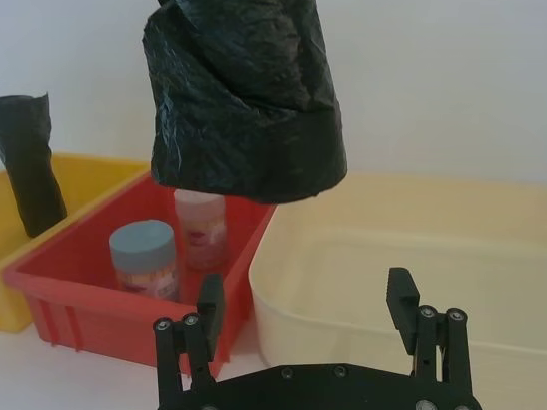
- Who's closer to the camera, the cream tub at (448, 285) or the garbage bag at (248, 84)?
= garbage bag
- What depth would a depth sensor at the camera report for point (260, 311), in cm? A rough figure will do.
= 27
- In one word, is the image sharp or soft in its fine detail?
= Soft
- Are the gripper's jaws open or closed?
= The gripper is open, with its two fingers spread well apart.
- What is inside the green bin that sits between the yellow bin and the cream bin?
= The bin between the yellow and cream ones is red, not green, and it holds two lidded jars.
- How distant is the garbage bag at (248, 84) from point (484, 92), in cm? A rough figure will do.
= 43
